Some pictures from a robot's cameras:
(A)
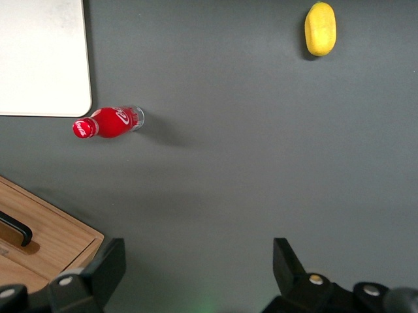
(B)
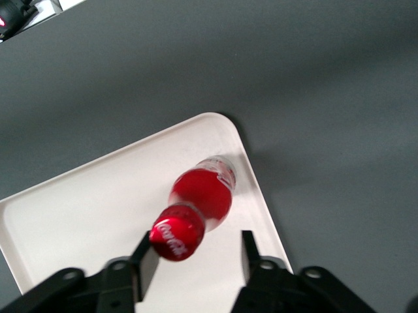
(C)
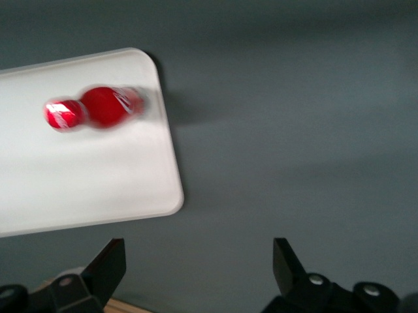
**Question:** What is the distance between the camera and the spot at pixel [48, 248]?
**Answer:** Roughly 18.0 in.

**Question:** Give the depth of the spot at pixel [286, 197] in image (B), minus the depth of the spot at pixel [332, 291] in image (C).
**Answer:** 8.4 in.

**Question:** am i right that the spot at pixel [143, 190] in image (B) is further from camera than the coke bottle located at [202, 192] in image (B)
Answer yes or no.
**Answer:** Yes.

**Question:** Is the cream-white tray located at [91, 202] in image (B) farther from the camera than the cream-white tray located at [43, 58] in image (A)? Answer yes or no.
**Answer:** No.

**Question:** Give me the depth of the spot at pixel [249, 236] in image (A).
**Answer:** Roughly 22.3 in.

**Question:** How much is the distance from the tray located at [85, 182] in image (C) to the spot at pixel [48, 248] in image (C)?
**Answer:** Roughly 6.1 in.

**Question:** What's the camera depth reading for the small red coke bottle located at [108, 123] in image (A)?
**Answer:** Roughly 15.2 in.

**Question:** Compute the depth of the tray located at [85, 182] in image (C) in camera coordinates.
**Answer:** Roughly 16.6 in.

